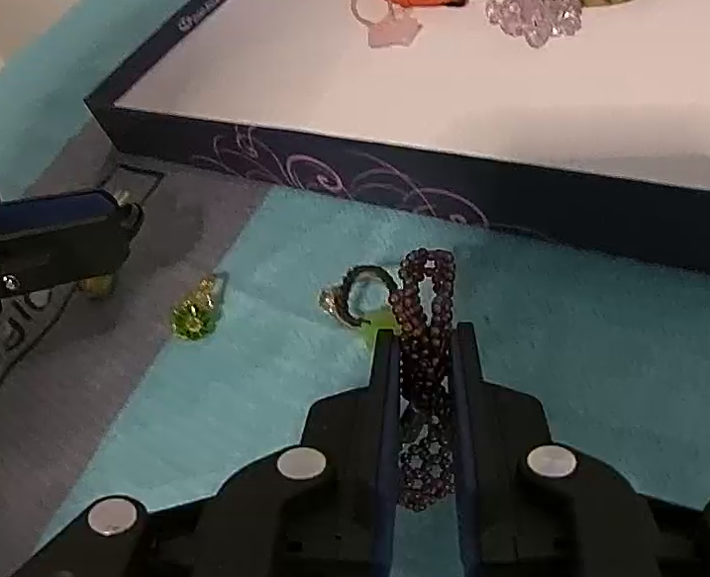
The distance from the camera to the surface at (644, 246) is 14.3 centimetres.
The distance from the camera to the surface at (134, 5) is 42.1 centimetres.
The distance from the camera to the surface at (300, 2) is 30.8 centimetres.
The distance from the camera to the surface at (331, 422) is 9.9 centimetres.
